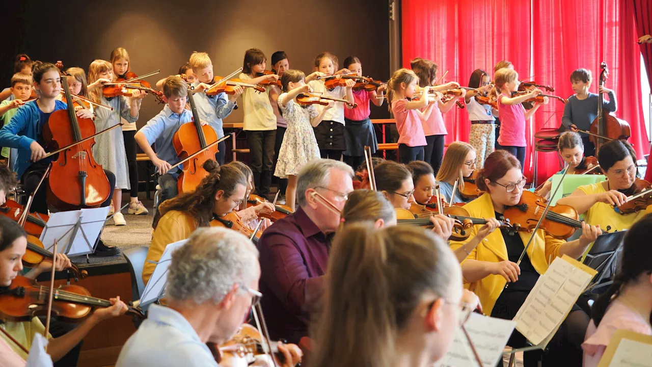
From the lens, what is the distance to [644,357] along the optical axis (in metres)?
1.38

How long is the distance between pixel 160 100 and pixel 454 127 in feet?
15.3

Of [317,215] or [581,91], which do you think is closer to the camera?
[317,215]

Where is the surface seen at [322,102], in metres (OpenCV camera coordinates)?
(-0.03, -0.68, 5.39)

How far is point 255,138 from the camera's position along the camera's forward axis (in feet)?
18.9

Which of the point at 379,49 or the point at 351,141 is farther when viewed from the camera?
the point at 379,49

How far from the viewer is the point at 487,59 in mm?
7988

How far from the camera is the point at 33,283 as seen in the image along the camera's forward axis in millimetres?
2334

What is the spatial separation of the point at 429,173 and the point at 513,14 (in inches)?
197

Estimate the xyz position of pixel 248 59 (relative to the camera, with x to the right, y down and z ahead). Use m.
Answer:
(-0.68, -1.08, 5.58)

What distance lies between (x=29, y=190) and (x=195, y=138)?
1.08 meters

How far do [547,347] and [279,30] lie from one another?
7.06 meters

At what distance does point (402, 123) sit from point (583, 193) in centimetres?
234

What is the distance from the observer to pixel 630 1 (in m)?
6.43

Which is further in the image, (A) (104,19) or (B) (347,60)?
(A) (104,19)

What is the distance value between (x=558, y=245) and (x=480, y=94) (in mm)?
3830

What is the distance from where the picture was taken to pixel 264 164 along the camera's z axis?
5.83 m

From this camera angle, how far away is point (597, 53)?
6.96 metres

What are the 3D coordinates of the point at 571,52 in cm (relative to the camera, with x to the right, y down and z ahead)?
(275, -146, 714)

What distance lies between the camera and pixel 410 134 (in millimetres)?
5445

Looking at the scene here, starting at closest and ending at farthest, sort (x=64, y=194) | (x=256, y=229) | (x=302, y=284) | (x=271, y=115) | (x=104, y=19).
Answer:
1. (x=302, y=284)
2. (x=256, y=229)
3. (x=64, y=194)
4. (x=271, y=115)
5. (x=104, y=19)

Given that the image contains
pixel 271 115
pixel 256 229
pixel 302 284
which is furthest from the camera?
pixel 271 115

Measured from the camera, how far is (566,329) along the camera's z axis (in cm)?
247
